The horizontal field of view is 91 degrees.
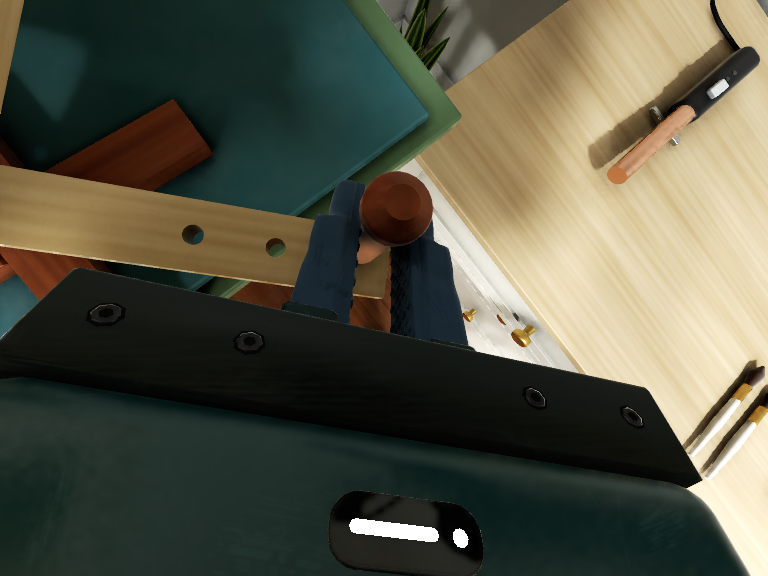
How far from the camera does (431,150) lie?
44.8 centimetres

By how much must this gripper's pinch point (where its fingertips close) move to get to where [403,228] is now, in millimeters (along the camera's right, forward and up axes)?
(7, -47, -14)

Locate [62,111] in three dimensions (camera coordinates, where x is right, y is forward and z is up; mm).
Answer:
(-216, 252, 119)

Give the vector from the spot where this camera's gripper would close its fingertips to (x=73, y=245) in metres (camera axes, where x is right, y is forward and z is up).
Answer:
(-0.143, 0.026, -0.011)

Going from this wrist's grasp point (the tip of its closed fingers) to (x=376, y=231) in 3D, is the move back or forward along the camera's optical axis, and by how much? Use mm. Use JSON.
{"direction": "back", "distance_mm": 46}

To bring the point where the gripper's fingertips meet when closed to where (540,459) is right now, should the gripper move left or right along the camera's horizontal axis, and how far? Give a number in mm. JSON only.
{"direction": "right", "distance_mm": 27}

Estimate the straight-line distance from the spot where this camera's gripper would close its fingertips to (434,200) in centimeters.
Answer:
39.7

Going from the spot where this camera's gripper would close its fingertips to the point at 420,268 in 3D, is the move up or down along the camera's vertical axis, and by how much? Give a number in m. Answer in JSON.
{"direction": "down", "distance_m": 0.025}

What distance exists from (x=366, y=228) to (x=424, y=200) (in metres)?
0.018

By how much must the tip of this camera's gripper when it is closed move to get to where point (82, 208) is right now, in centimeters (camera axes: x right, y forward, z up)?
(-14.0, 2.7, 0.7)

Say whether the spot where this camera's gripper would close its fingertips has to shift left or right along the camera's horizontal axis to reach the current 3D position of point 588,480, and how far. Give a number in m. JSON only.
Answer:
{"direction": "right", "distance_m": 0.033}

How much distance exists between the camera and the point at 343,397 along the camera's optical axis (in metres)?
0.057

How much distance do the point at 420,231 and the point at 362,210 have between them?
1.7 centimetres

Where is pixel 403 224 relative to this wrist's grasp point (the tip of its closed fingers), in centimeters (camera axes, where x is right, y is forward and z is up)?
(0.7, -4.8, -1.3)

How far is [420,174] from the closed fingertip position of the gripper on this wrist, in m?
0.385

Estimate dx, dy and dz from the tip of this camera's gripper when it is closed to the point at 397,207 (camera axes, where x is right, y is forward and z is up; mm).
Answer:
(6, -49, -9)

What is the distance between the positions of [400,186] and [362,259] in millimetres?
72

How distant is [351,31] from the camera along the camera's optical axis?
29.0cm

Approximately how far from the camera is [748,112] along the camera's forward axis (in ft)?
1.759

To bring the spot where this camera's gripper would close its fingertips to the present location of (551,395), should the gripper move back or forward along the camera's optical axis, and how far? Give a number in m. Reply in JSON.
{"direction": "back", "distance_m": 0.080}
